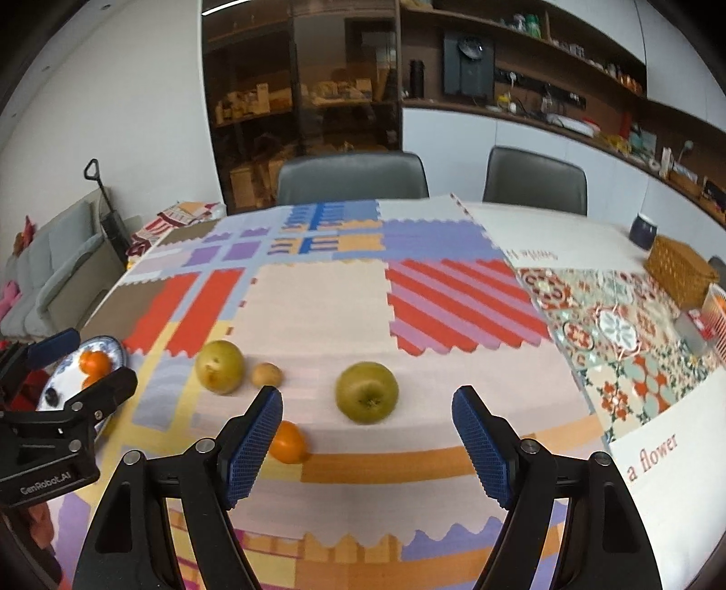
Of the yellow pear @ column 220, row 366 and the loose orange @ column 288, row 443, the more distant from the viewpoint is the yellow pear.
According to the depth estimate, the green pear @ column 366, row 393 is 19.2 centimetres from the camera.
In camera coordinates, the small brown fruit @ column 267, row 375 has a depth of 22.7 centimetres.
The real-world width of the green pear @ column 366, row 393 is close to 4.7 centimetres.
